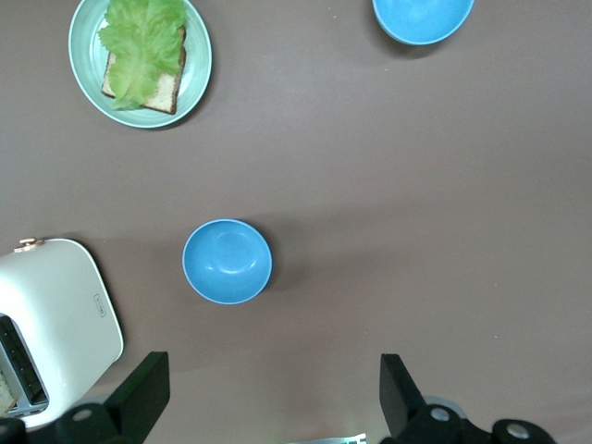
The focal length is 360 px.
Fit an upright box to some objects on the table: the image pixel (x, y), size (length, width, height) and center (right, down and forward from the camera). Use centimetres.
1. blue bowl: [227, 261], [13.4, 12.8, 4.4], [-10.7, 6.0, 57.7] cm

